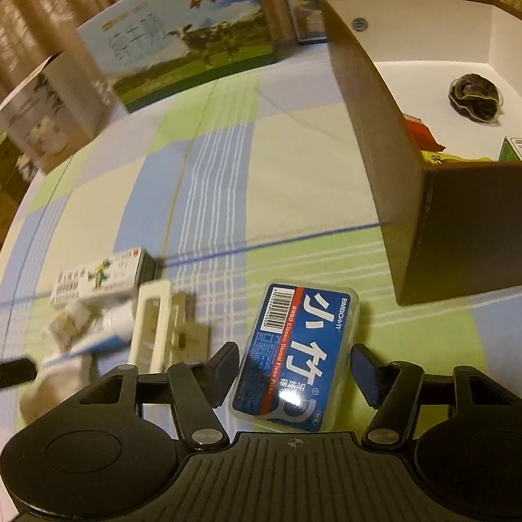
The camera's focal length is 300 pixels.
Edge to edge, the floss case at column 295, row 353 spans 1.8 in.
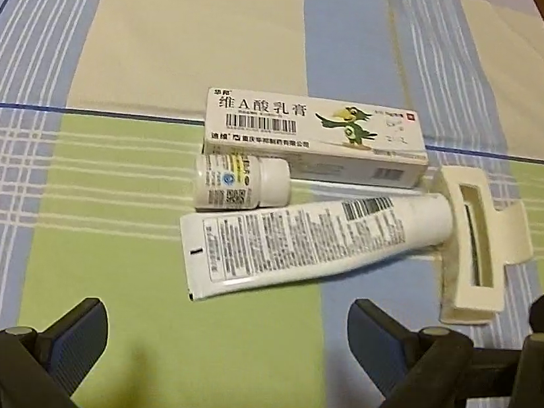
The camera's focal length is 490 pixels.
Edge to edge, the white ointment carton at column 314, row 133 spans 1.8 in.
